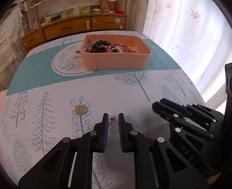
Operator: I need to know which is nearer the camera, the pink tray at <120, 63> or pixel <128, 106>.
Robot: pixel <128, 106>
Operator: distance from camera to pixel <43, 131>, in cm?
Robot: 11.2 cm
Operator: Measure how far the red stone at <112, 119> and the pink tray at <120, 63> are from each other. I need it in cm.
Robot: 12.3 cm
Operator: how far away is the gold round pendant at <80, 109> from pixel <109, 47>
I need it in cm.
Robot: 18.3 cm
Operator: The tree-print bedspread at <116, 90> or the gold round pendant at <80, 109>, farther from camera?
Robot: the tree-print bedspread
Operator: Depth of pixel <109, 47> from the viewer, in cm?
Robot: 23.1 cm
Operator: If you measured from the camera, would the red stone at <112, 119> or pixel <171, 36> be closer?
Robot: the red stone at <112, 119>
